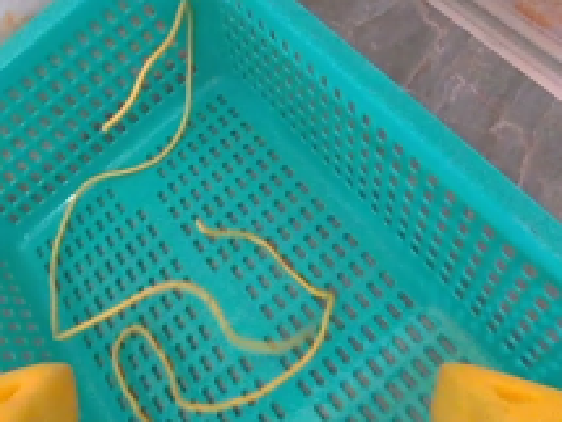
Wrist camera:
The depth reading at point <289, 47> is 29.7 centimeters.
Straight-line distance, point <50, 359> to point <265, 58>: 21.8 centimeters.
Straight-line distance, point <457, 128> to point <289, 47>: 12.1 centimeters.
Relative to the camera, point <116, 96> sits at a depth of 38.0 centimeters.
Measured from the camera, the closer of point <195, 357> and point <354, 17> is point <195, 357>.
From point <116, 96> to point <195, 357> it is 17.3 centimeters.
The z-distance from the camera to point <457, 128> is 35.6 centimeters.
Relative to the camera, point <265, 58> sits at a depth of 33.6 centimeters.
